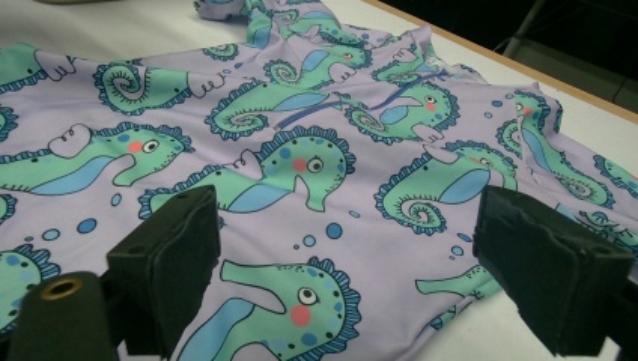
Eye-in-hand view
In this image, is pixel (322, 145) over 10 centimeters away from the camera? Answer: Yes.
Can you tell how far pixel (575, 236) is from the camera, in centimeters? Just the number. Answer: 6.8
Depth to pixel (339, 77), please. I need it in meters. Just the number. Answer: 0.280
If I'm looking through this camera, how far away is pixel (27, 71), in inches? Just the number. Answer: 7.8
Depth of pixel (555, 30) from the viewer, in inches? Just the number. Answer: 53.3
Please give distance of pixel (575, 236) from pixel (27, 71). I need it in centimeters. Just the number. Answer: 27.7
